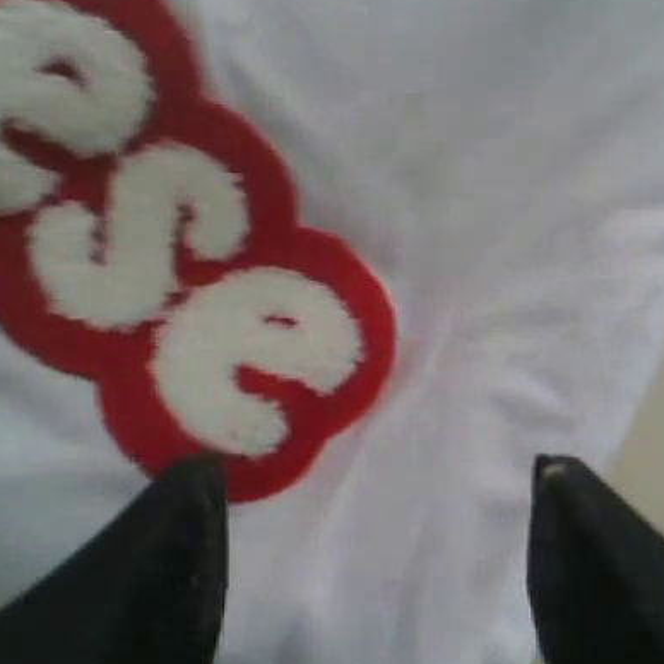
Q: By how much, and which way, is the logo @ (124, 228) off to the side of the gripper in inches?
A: 2.2 inches left.
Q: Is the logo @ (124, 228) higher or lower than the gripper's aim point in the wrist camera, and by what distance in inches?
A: 0.8 inches up.
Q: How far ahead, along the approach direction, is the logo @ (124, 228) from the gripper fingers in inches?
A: About 2.8 inches.
